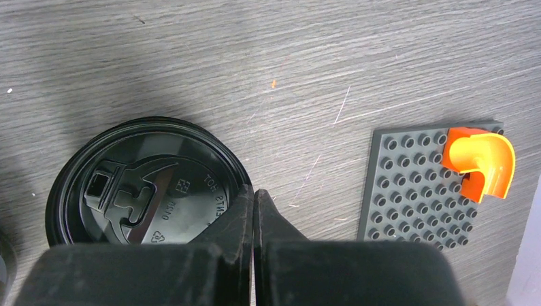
The surface at [61, 226] has a depth from the camera of 0.124 metres.
The surface at [493, 113] and the surface at [316, 87] are 0.178 metres apart.
In the comparison between the surface at [41, 300] and the surface at [493, 113], the closer to the camera is the surface at [41, 300].
For the surface at [442, 203] versus the surface at [62, 38], the deeper object is the surface at [442, 203].
The surface at [104, 13] lies at roughly 0.144 metres from the camera.
